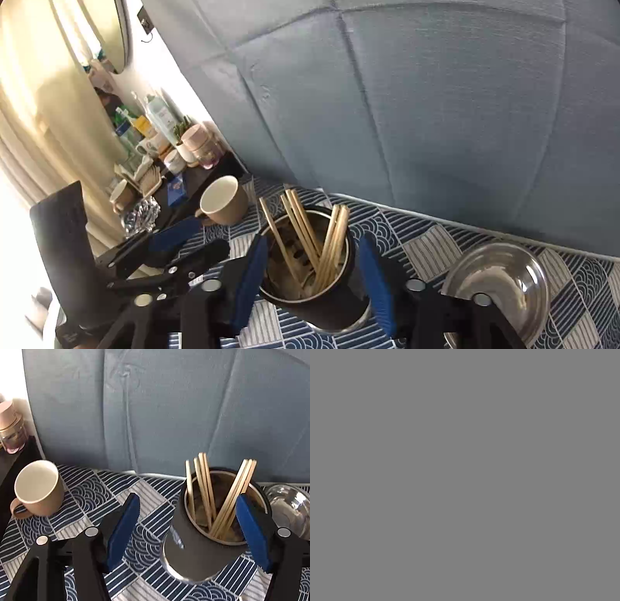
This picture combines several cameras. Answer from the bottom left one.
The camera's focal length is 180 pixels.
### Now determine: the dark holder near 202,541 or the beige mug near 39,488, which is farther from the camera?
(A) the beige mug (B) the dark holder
(A) the beige mug

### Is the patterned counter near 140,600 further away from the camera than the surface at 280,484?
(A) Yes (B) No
(B) No

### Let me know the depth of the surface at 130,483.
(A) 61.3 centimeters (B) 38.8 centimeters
(B) 38.8 centimeters

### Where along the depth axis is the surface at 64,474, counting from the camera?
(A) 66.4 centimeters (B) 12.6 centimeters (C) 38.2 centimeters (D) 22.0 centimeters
(C) 38.2 centimeters

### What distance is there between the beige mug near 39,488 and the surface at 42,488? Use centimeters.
0.8 centimeters

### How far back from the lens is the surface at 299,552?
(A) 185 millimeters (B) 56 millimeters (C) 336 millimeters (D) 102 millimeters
(B) 56 millimeters

